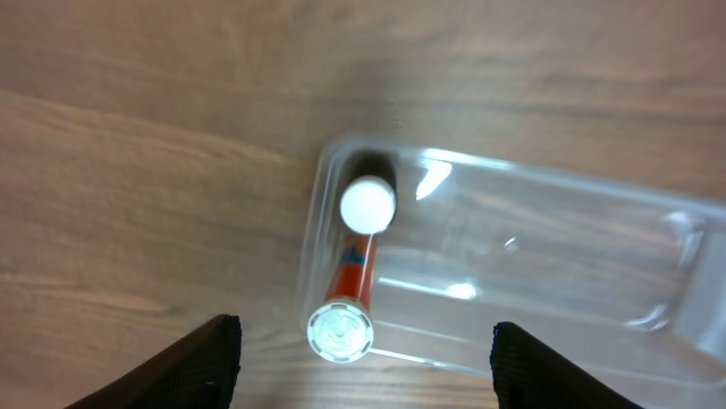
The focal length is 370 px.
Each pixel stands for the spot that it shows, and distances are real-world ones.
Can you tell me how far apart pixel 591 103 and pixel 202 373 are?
13.02 inches

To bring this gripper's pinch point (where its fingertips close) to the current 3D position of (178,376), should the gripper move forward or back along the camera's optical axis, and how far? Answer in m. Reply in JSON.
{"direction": "back", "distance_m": 0.029}

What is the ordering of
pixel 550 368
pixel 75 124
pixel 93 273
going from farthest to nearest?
1. pixel 93 273
2. pixel 75 124
3. pixel 550 368

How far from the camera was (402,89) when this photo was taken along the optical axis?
30.0 centimetres

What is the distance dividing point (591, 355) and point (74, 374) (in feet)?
1.622

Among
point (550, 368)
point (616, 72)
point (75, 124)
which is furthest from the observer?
point (75, 124)

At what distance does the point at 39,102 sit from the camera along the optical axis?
314 mm

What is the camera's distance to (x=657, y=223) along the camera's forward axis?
310mm

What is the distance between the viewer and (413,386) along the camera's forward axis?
345 millimetres

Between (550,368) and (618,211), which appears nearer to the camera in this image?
(550,368)

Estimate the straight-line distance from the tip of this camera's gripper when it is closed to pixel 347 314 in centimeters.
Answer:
9.1

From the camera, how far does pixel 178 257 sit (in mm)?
332

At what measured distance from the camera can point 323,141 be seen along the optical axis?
30.9cm

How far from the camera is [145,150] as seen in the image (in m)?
0.317

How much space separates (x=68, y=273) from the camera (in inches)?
13.37

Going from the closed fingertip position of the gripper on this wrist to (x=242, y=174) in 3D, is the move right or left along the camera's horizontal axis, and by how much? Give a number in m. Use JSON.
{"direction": "left", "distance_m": 0.105}

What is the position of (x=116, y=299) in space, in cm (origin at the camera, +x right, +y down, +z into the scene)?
(-23.3, 8.8, 34.2)

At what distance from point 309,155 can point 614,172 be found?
0.255 meters

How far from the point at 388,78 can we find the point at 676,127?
0.238 metres

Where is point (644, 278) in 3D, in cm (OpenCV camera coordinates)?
(24.5, 6.4, 31.9)

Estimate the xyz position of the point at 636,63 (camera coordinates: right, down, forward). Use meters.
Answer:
(0.216, -0.113, 0.289)

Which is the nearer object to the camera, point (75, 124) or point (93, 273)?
point (75, 124)

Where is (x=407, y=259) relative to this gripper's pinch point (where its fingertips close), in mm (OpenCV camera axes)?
(38, 14, 229)

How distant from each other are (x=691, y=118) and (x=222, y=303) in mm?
428

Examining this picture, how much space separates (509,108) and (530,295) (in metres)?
0.164

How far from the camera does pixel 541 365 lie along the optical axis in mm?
71

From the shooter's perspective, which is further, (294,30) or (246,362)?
(246,362)
